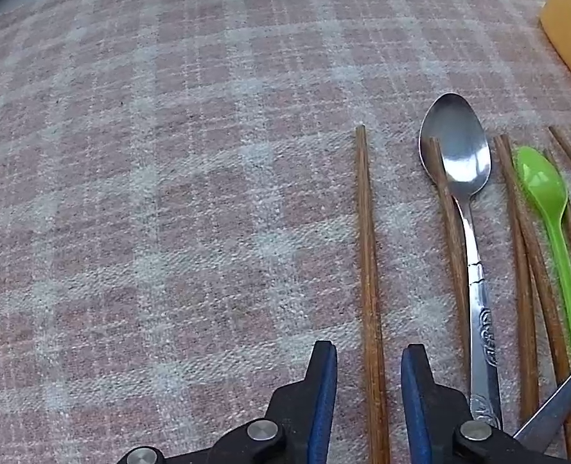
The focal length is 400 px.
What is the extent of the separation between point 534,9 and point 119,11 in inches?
11.50

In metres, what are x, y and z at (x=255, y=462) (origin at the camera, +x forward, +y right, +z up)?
(0.069, -0.008, -0.045)

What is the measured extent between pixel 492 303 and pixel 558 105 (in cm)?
13.8

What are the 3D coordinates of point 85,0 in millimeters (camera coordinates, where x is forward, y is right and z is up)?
(210, -143, 154)

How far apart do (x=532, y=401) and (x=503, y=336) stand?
30 millimetres

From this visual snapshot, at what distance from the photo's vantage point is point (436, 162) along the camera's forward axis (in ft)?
0.51

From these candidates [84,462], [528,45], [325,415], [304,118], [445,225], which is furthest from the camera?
[528,45]

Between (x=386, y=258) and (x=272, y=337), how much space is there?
0.170 feet

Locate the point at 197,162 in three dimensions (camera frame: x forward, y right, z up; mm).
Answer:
(160, -37, 28)

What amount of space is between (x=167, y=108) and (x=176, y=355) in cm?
10.7

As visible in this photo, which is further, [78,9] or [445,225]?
[78,9]

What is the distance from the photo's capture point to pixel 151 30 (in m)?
0.19

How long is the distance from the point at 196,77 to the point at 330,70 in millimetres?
65

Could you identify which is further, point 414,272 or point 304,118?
point 304,118

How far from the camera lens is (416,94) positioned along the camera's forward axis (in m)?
0.18

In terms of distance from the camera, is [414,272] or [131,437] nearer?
[131,437]

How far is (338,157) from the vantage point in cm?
16.2

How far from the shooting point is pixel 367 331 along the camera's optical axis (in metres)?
0.13

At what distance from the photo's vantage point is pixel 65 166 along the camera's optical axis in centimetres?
15.9

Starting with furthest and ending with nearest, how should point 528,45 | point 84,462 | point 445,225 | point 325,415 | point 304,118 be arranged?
point 528,45 > point 304,118 > point 445,225 > point 84,462 > point 325,415

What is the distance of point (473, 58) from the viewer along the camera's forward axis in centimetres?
19.2

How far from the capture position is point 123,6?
205mm

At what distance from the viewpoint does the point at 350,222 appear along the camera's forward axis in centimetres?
15.1
